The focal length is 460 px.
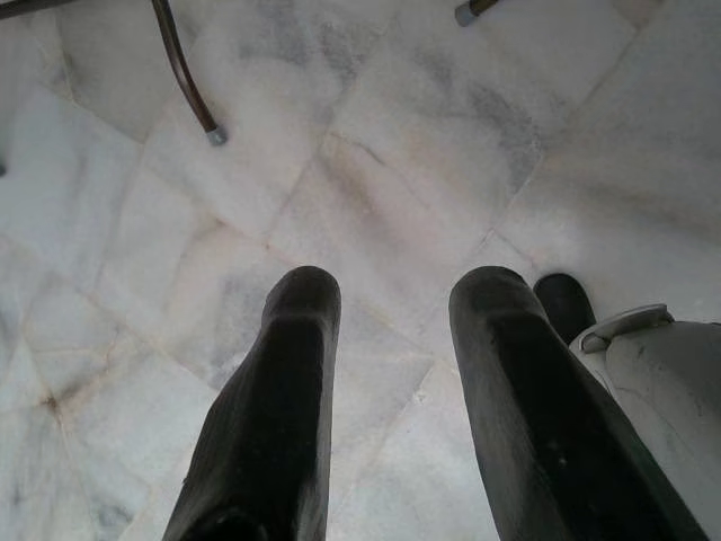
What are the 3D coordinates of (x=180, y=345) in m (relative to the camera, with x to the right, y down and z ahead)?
(-0.285, 0.120, 0.717)

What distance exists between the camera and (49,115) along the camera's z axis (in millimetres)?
779

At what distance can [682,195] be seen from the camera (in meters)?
0.537

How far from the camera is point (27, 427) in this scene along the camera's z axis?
0.818m

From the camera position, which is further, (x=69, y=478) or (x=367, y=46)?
(x=69, y=478)

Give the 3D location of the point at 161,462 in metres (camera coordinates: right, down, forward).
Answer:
(-0.327, 0.313, 0.742)

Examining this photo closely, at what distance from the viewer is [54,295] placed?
0.786 m

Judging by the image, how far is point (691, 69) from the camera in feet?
1.738

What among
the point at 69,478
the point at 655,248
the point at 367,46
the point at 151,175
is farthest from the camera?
the point at 69,478

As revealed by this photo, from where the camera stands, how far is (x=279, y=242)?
0.664 metres

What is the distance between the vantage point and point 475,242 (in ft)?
1.961

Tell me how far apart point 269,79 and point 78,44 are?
1.201 ft

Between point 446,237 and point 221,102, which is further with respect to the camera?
point 221,102

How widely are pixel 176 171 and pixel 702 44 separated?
70.2 centimetres

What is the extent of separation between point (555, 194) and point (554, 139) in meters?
0.068

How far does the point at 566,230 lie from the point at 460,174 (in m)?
0.149

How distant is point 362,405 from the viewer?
2.124 feet

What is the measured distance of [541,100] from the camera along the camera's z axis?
570 millimetres

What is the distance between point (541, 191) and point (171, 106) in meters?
0.547

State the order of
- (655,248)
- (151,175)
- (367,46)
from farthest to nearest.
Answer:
(151,175) → (367,46) → (655,248)

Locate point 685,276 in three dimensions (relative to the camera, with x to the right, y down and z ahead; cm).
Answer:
(37.7, 1.0, 54.0)

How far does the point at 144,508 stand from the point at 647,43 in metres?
0.981

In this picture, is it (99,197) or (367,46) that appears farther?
(99,197)
